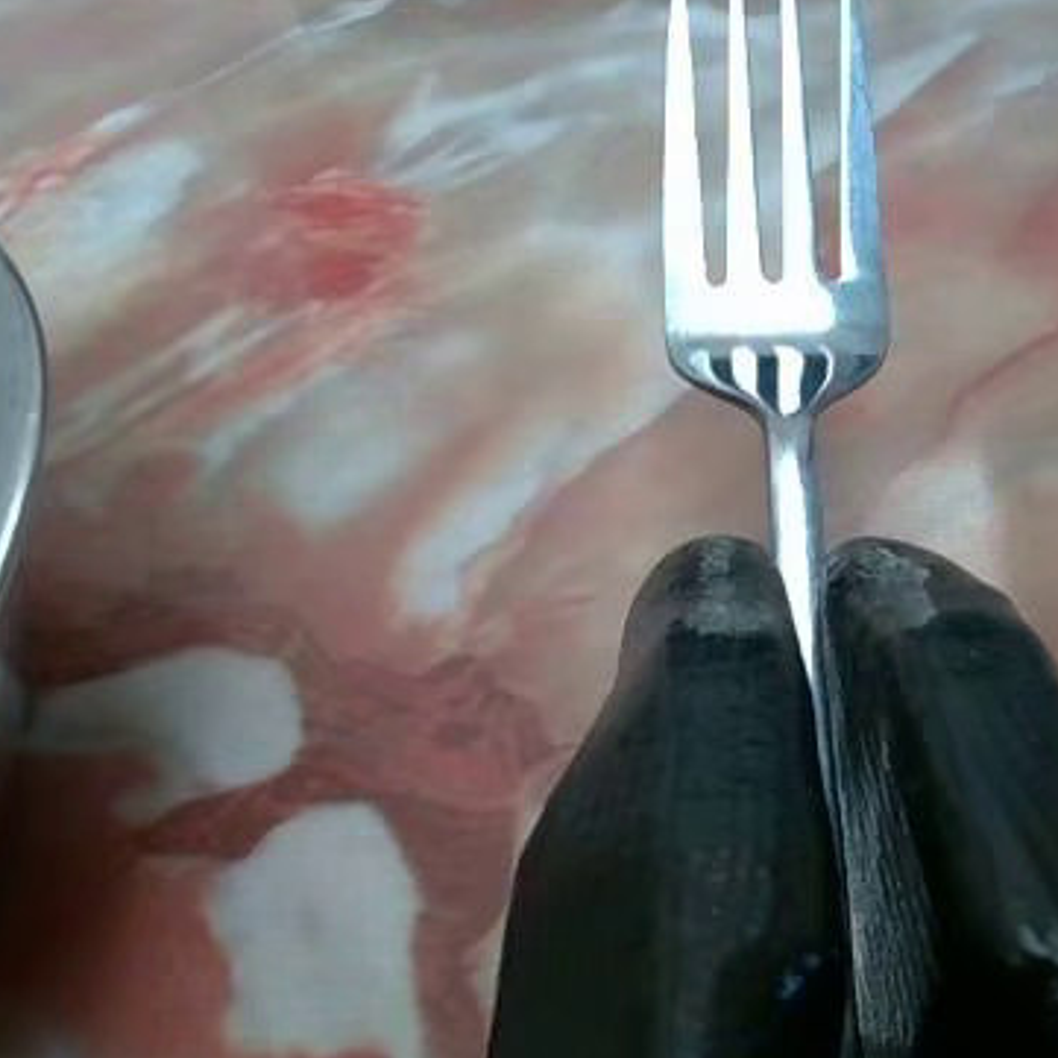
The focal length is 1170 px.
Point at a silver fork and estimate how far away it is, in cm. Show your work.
Pixel: (783, 341)
Opposite edges: (673, 362), (887, 354)
Apparent span = sqrt((887 - 673)**2 + (362 - 354)**2) = 214 px
Actual span ~ 2.6 cm
Distance = focal length * actual span / apparent span = 1170 * 2.6 / 214 = 14.2 cm
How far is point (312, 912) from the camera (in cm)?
11.4
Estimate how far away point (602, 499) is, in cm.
14.7
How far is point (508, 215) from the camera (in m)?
0.208
